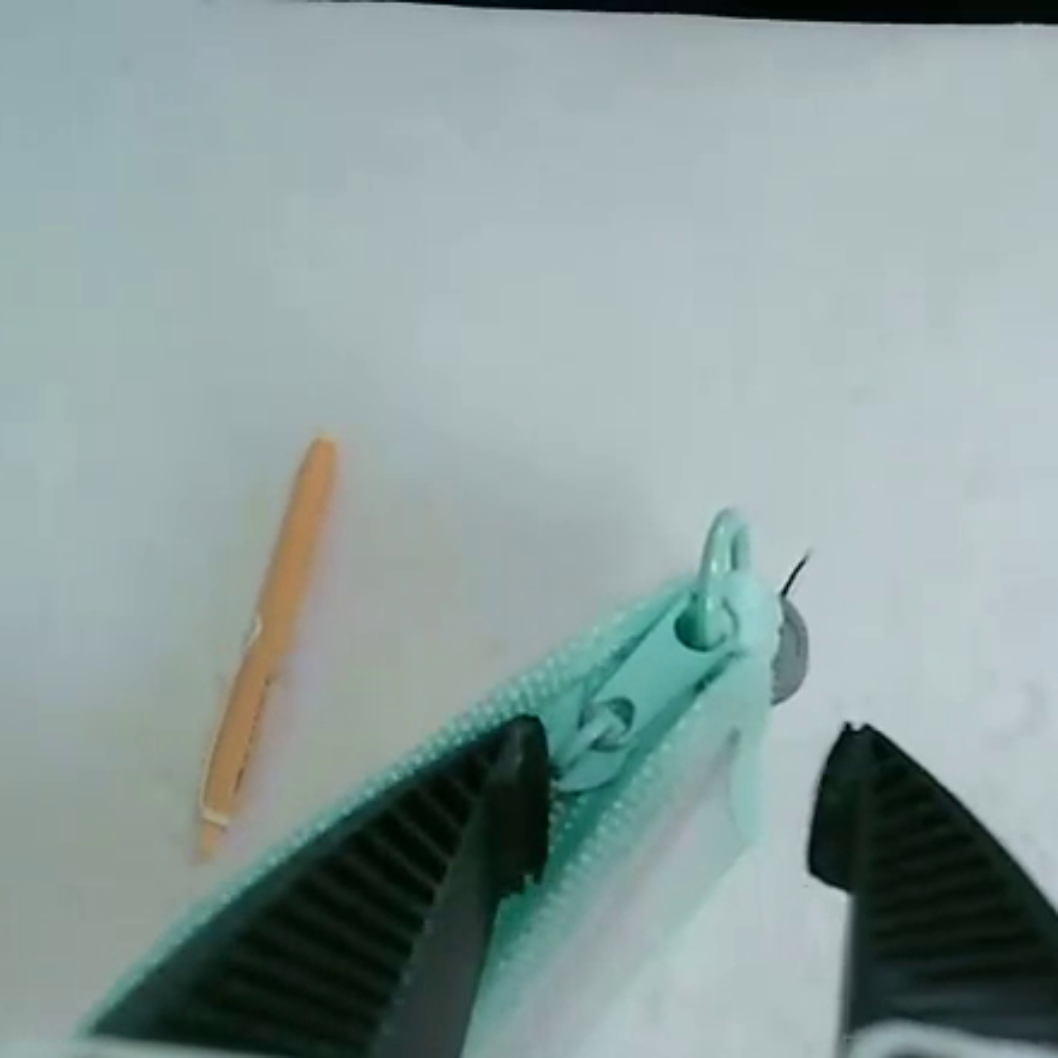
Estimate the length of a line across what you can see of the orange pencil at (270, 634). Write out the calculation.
Physical size: about 13.8 cm
Edge pixels: (201, 857), (331, 441)
Size in pixels = sqrt((331 - 201)^2 + (857 - 441)^2) = 436 px
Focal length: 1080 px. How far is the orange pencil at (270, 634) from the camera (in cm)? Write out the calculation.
Depth = focal length * physical size / size in pixels = 1080 * 13.8 / 436 = 34.2 cm
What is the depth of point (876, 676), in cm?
31.4
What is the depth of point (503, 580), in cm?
34.0
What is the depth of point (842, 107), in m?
0.357
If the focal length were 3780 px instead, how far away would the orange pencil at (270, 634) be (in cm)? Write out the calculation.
Depth = focal length * physical size / size in pixels = 3780 * 13.8 / 436 = 119.6 cm
